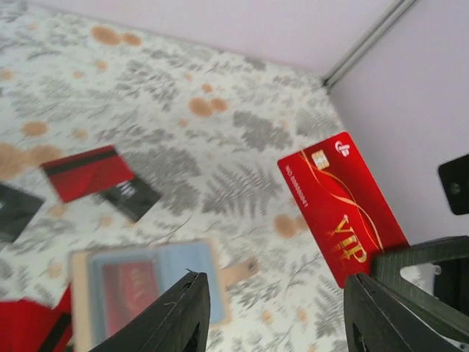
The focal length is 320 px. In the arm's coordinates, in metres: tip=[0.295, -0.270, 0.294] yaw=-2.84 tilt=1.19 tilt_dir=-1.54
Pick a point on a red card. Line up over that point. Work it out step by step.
Red card: pixel (356, 230)
Spot straight below the gripper: below the picture
Offset right in the picture ≈ 0.082 m
Offset up in the picture ≈ 0.061 m
Picture right, in the arm's axes = (cos(yaw), sin(yaw)) = (cos(-2.84), sin(-2.84)) = (-0.955, -0.297)
Picture up, in the arm's axes = (-sin(yaw), cos(yaw)) = (0.297, -0.955)
Move = offset right · picture right + offset up · picture up = 0.082 · (-0.955, -0.297) + 0.061 · (0.297, -0.955) = (-0.060, -0.083) m
New position = tip + move = (0.295, -0.270) + (-0.060, -0.083) = (0.235, -0.353) m
Distance to move = √((-0.060)² + (-0.083)²) = 0.102 m
Lined up before the move (within 0.02 m)? 0.102 ≥ 0.02, so no
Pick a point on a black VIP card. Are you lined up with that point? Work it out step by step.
Black VIP card: pixel (0, 208)
Spot straight below the gripper: below the picture
Offset right in the picture ≈ -0.136 m
Offset up in the picture ≈ 0.131 m
Picture right, in the arm's axes = (cos(yaw), sin(yaw)) = (cos(-2.84), sin(-2.84)) = (-0.955, -0.297)
Picture up, in the arm's axes = (-sin(yaw), cos(yaw)) = (0.297, -0.955)
Move = offset right · picture right + offset up · picture up = -0.136 · (-0.955, -0.297) + 0.131 · (0.297, -0.955) = (0.169, -0.085) m
New position = tip + move = (0.295, -0.270) + (0.169, -0.085) = (0.464, -0.355) m
Distance to move = √(0.169² + (-0.085)²) = 0.189 m
Lined up (within 0.02 m)? 0.189 ≥ 0.02, so no
